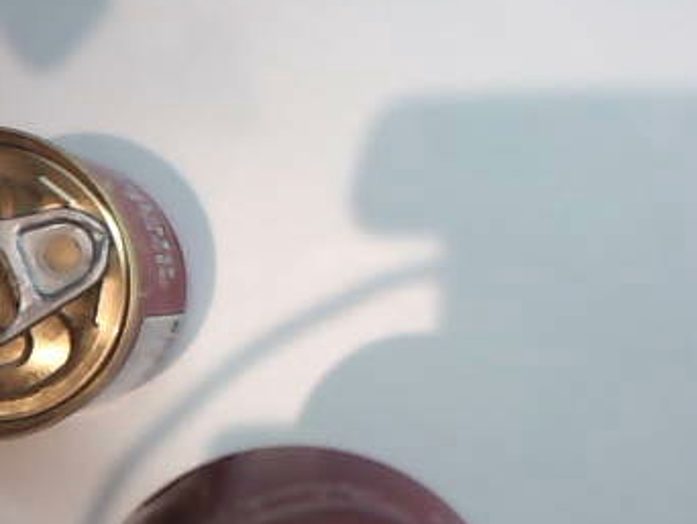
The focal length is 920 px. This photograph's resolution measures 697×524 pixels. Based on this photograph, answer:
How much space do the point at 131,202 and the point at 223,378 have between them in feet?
0.148

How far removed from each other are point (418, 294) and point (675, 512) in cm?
7.0

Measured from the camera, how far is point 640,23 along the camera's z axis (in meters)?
0.189

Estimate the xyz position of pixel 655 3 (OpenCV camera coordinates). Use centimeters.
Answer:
(6.2, -5.2, 18.9)

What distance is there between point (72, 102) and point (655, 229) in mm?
124

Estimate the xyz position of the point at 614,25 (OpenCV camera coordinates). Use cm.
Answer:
(5.4, -4.8, 19.0)

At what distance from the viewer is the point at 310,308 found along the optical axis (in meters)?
0.195

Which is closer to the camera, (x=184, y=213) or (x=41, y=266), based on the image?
(x=41, y=266)

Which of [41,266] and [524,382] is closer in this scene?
[41,266]

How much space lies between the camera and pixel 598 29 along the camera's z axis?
0.624 feet

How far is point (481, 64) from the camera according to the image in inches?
7.56

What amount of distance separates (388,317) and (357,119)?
4.2cm

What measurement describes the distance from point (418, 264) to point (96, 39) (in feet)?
0.270

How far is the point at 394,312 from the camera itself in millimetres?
194

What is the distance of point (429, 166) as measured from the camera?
0.193m

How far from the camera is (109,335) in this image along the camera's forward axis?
16.2 centimetres

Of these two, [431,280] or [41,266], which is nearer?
[41,266]

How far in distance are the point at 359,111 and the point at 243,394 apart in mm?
64

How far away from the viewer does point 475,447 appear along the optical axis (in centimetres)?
19.2

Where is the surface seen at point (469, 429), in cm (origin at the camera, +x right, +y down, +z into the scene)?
(2.6, 3.5, 19.3)

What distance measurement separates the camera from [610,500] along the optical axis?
19.0 centimetres
